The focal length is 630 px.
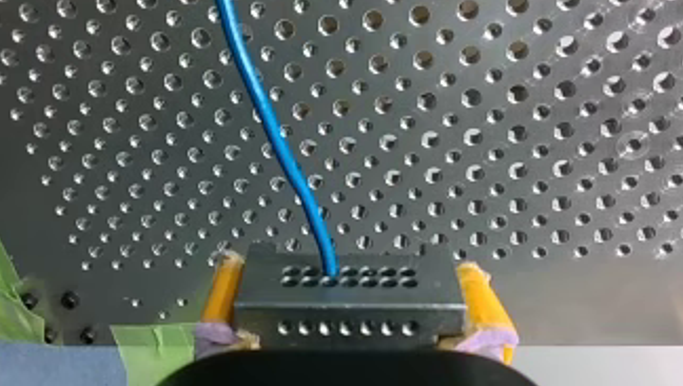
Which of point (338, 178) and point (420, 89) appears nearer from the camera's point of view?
point (420, 89)

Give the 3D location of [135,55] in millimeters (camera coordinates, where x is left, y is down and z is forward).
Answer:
(98, -65, 302)

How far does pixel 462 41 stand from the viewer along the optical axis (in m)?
0.28

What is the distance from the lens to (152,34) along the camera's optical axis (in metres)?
0.29

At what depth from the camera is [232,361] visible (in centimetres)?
8.7

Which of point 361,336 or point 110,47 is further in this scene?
point 110,47

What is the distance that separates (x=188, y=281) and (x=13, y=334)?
14.9 cm

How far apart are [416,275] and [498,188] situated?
21.0cm

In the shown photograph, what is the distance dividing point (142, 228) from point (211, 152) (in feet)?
0.23

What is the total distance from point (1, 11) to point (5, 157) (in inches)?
3.33

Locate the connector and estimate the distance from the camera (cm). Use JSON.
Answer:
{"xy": [350, 309], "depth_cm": 10.9}

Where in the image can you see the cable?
(256, 98)

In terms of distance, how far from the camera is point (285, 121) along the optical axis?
0.31 meters

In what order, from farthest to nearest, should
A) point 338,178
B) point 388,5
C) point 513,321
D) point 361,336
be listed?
point 513,321
point 338,178
point 388,5
point 361,336

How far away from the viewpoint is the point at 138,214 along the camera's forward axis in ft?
1.17

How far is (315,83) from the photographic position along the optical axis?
0.971 feet

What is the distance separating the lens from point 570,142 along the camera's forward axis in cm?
29.4

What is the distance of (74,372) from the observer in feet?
1.81

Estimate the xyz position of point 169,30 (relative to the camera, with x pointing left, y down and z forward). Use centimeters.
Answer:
(7.9, -7.5, 29.2)
